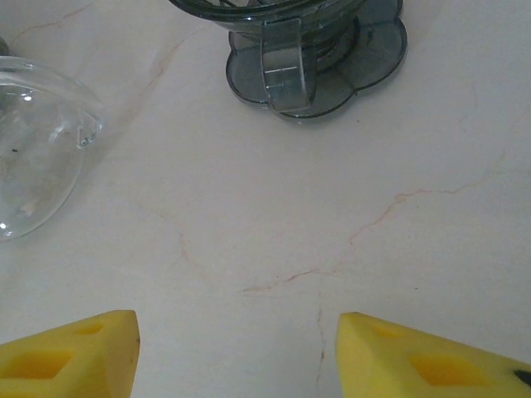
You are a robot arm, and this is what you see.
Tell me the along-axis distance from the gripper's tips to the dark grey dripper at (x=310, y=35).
9.3cm

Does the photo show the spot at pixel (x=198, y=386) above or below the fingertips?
Below

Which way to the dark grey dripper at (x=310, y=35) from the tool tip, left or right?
Right

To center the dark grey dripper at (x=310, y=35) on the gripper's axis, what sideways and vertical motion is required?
Right 2.9cm, up 6.3cm

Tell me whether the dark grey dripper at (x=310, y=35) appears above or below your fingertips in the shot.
Above

